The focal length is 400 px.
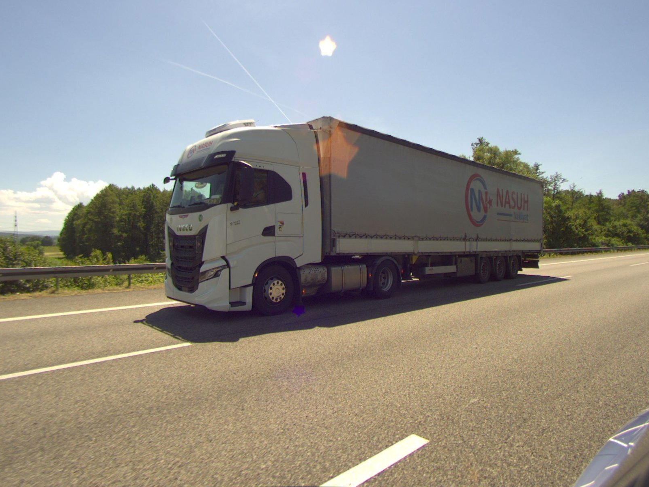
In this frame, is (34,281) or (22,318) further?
(34,281)

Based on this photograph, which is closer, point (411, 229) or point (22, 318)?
point (22, 318)

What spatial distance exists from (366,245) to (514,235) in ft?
29.1

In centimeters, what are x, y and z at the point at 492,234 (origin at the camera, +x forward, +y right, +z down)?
(1474, 596, -31)

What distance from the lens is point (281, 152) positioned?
26.7ft

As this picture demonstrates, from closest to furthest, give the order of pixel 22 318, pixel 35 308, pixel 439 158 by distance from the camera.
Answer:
pixel 22 318, pixel 35 308, pixel 439 158

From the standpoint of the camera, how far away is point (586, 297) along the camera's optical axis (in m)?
10.8

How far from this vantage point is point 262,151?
7.82 meters

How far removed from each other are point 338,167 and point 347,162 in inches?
9.4

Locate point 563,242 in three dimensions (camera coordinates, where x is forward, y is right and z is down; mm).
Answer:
(46250, 26294, -97)

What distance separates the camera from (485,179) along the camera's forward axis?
14348 millimetres

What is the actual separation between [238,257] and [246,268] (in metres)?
0.26

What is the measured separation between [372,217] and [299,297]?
2849 millimetres

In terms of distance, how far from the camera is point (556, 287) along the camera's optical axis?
1298cm

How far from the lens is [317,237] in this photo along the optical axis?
8.77m

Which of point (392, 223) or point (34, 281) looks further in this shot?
point (34, 281)

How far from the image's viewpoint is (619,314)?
8391mm

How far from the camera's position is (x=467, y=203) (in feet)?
44.3

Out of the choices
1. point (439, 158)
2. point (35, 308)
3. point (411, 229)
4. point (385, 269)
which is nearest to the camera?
point (35, 308)

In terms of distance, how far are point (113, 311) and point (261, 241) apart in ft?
11.2

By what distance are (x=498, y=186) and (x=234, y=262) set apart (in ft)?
36.9

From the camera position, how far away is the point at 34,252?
522 inches

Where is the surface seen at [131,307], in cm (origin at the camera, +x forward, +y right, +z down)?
(853, -421, 133)
